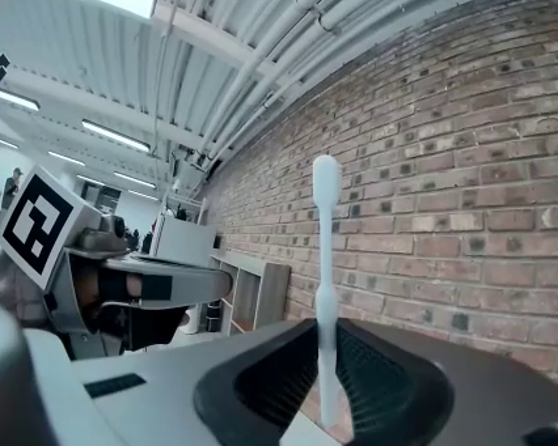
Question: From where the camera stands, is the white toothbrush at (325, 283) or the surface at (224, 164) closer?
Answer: The closer one is the white toothbrush at (325, 283).

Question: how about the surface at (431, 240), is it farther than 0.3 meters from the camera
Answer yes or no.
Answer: yes

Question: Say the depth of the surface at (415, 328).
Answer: Estimated at 37.0 centimeters.

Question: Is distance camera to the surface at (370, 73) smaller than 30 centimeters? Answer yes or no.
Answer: no

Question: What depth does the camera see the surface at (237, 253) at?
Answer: That's 148.0 centimeters.

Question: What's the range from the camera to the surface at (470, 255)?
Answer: Its depth is about 30.5 centimeters.

